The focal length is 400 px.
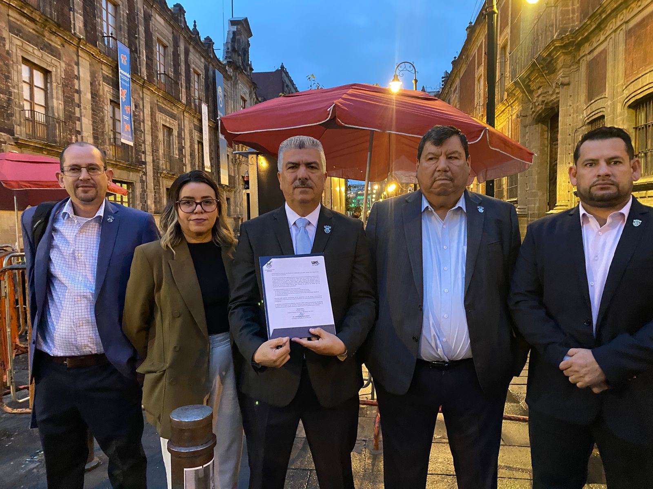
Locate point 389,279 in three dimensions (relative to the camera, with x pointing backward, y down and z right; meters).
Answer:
(-2.39, 0.21, 0.38)

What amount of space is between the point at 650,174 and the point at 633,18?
3636 millimetres

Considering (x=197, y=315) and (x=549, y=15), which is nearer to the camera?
(x=197, y=315)

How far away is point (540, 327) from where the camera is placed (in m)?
2.14

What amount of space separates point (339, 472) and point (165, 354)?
124 centimetres

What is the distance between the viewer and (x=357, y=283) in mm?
2338

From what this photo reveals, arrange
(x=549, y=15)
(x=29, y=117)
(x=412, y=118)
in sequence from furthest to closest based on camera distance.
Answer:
1. (x=29, y=117)
2. (x=549, y=15)
3. (x=412, y=118)

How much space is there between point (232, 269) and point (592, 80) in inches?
501

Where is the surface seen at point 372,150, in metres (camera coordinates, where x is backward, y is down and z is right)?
(-5.64, -1.33, 0.65)

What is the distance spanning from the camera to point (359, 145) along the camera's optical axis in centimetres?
551

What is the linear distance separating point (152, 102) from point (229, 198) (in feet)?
36.4

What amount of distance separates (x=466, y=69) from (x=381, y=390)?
28.1m

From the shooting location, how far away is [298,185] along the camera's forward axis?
230 centimetres

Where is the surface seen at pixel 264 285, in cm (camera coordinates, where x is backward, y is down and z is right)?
(-212, 22, -33)

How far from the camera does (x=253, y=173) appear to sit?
8.95 metres

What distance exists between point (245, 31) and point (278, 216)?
40.4 meters

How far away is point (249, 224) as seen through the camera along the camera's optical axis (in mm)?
2379

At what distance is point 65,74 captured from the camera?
1678 centimetres

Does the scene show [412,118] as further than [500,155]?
No

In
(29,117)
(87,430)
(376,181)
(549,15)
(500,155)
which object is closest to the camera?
(87,430)

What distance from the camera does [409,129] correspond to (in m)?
3.38

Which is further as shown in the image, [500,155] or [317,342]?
[500,155]

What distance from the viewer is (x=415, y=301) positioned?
2299mm
